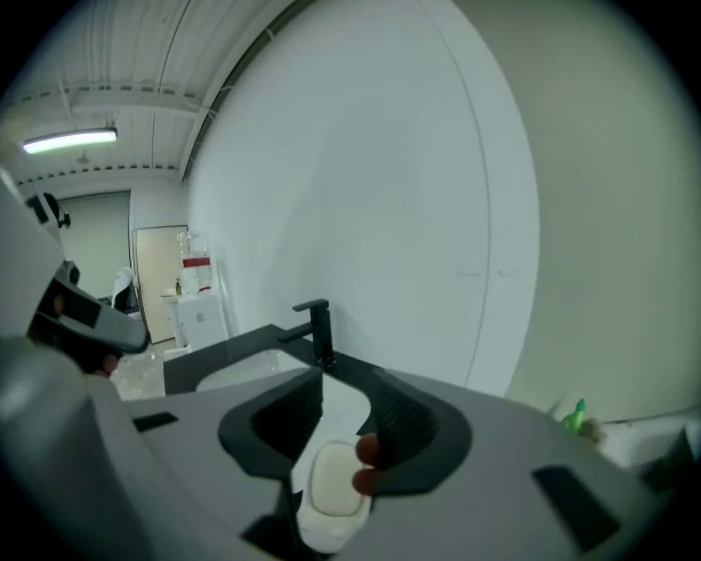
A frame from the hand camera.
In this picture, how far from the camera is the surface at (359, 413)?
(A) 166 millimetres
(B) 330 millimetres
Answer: B
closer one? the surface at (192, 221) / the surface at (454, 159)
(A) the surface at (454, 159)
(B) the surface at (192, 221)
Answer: A
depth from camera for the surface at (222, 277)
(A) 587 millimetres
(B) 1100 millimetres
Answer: B
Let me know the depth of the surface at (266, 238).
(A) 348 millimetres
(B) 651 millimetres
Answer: B
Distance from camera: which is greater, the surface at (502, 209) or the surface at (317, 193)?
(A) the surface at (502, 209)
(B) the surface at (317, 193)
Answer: B
